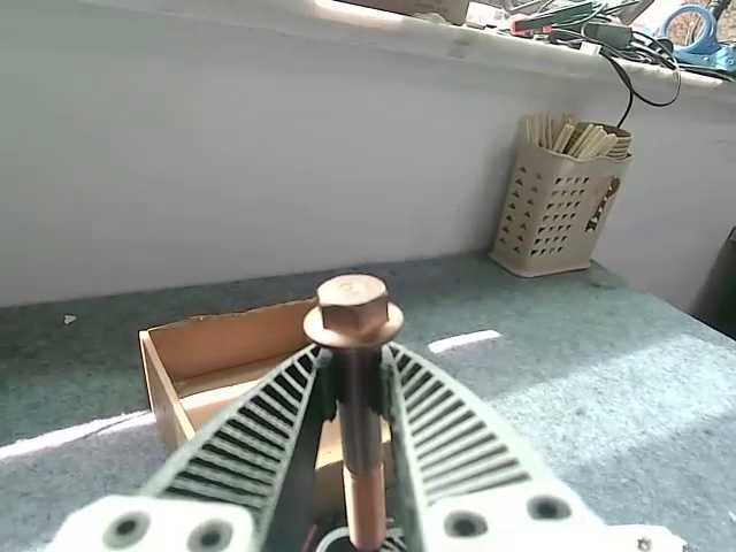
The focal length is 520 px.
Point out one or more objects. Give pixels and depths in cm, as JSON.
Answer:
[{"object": "cardboard box", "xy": [220, 338], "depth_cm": 38.9}, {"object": "slotted basket", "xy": [560, 196], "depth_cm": 62.8}, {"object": "copper bolt", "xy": [353, 308], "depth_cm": 11.6}]

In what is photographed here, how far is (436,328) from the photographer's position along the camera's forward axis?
20.23 inches

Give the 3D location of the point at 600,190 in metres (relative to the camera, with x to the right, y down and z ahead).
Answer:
(0.296, -0.109, 0.661)

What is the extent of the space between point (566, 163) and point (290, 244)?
332 millimetres

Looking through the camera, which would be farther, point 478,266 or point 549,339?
point 478,266

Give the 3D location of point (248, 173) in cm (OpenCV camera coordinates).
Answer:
(-11.1, -9.6, 48.5)

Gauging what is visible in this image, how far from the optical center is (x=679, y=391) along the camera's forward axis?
1.608ft

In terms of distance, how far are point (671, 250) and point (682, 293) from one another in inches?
6.86

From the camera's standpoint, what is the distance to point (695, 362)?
0.543 meters

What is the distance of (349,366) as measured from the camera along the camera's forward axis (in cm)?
12.2

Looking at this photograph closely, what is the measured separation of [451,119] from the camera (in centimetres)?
57.8

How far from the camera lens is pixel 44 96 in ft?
1.233

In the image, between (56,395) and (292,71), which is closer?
(56,395)

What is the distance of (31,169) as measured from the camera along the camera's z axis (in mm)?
394

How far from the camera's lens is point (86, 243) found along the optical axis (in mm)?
440

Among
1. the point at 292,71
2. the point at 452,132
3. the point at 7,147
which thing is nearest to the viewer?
the point at 7,147

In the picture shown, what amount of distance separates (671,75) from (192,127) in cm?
63.7

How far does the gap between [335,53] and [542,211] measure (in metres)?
0.312
